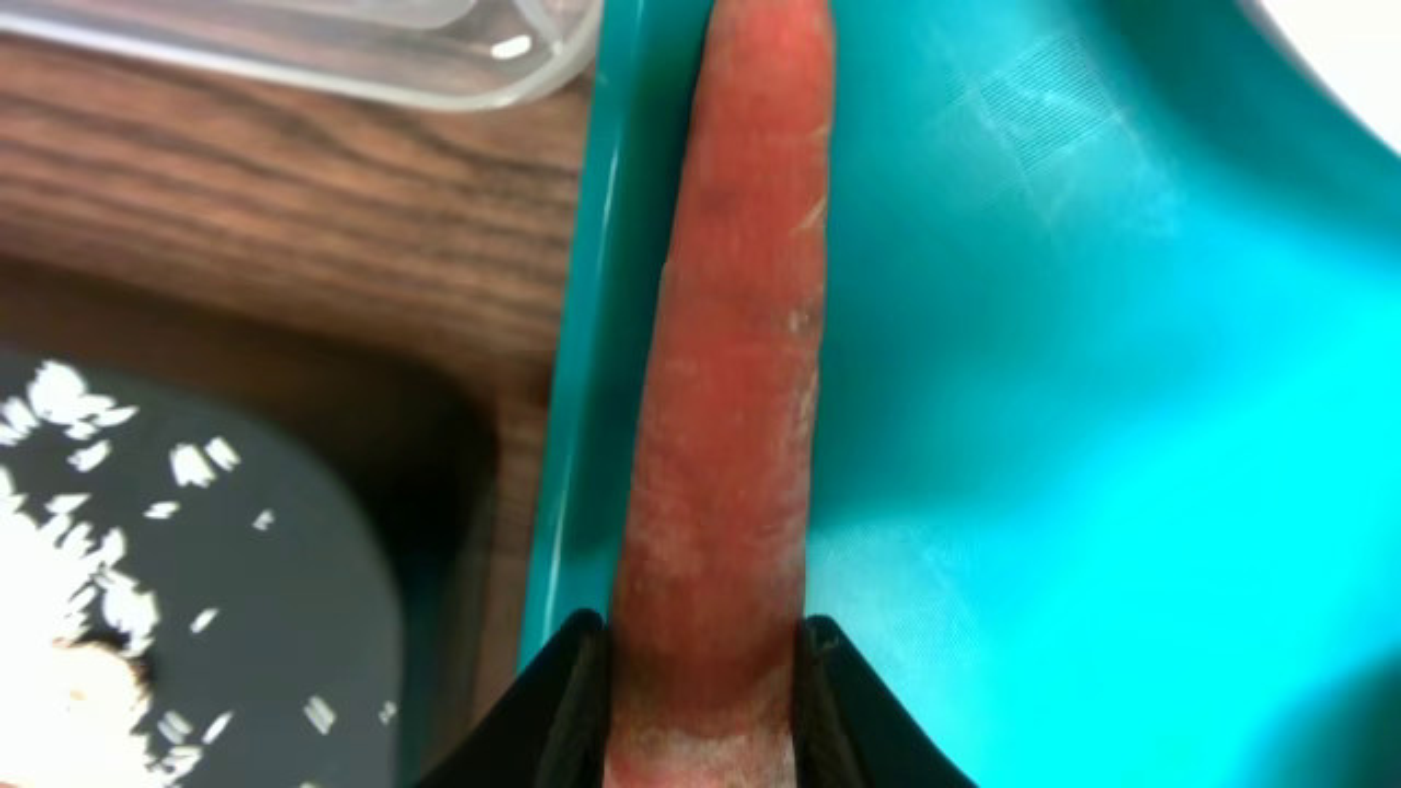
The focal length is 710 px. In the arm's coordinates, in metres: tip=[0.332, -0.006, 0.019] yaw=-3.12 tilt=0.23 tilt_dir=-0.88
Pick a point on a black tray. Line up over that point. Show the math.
Black tray: at (261, 655)
Where the gripper would land: (695, 648)
Gap right in the image ≈ -0.090 m
Gap up in the image ≈ -0.029 m
Image right, in the arm's axes = (cos(yaw), sin(yaw)) = (cos(-3.12), sin(-3.12)) = (-1.000, -0.022)
Image up, in the arm's axes = (-sin(yaw), cos(yaw)) = (0.022, -1.000)
Move = gap right * image right + gap up * image up = -0.090 * (-1.000, -0.022) + (-0.029) * (0.022, -1.000) = (0.089, 0.031) m
Target = tip + move = (0.332, -0.006) + (0.089, 0.031) = (0.421, 0.025) m
Length of the move = sqrt(0.089^2 + 0.031^2) = 0.094 m
Lined up before the move (within 0.02 m)? 0.094 >= 0.02, so no
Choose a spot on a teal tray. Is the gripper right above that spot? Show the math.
Teal tray: at (1051, 438)
Where the gripper would land: (695, 648)
Gap right in the image ≈ 0.049 m
Gap up in the image ≈ 0.025 m
Image right, in the arm's axes = (cos(yaw), sin(yaw)) = (cos(-3.12), sin(-3.12)) = (-1.000, -0.022)
Image up, in the arm's axes = (-sin(yaw), cos(yaw)) = (0.022, -1.000)
Move = gap right * image right + gap up * image up = 0.049 * (-1.000, -0.022) + 0.025 * (0.022, -1.000) = (-0.048, -0.026) m
Target = tip + move = (0.332, -0.006) + (-0.048, -0.026) = (0.284, -0.032) m
Length of the move = sqrt((-0.048)^2 + (-0.026)^2) = 0.055 m
Lined up (within 0.02 m)? 0.055 >= 0.02, so no
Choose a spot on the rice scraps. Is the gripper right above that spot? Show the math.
Rice scraps: at (64, 635)
Where the gripper would land: (695, 648)
Gap right in the image ≈ -0.131 m
Gap up in the image ≈ -0.028 m
Image right, in the arm's axes = (cos(yaw), sin(yaw)) = (cos(-3.12), sin(-3.12)) = (-1.000, -0.022)
Image up, in the arm's axes = (-sin(yaw), cos(yaw)) = (0.022, -1.000)
Move = gap right * image right + gap up * image up = -0.131 * (-1.000, -0.022) + (-0.028) * (0.022, -1.000) = (0.130, 0.031) m
Target = tip + move = (0.332, -0.006) + (0.130, 0.031) = (0.462, 0.025) m
Length of the move = sqrt(0.130^2 + 0.031^2) = 0.134 m
Lined up (within 0.02 m)? 0.134 >= 0.02, so no
